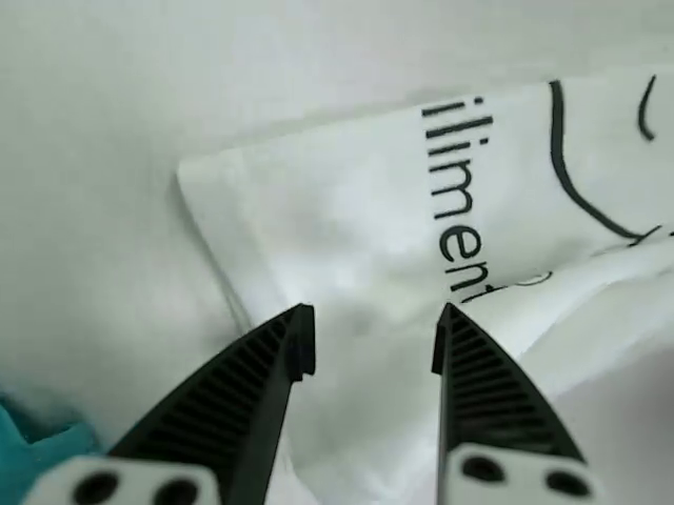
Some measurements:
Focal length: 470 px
Tell me which of pixel x=4, y=330 and pixel x=344, y=468 sits nearer to the lens. -> pixel x=4, y=330
What is the depth value of pixel x=147, y=62 (centimetres)? -> 14.0 cm
What distance is there between pixel x=57, y=58 and pixel x=156, y=169 (centimetres)? -> 4.1 cm
distance camera pixel x=643, y=181
Give it in centimetres. -> 15.4 cm
How far into the scene is pixel x=57, y=58, counting from the camera (centimetres)? -> 14.0 cm
